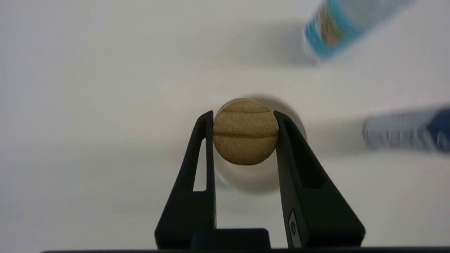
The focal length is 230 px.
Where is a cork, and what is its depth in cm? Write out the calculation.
Position in the image: (246, 124)
Endpoints: (241, 165), (249, 99)
Size in the image = sqrt((249 - 241)**2 + (165 - 99)**2) = 66 px
Real size ~ 3.1 cm
Depth = focal length * real size / size in the image = 230 * 3.1 / 66 = 10.8 cm
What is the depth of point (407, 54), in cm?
32.0
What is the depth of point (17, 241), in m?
0.336
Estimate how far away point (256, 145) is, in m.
0.106
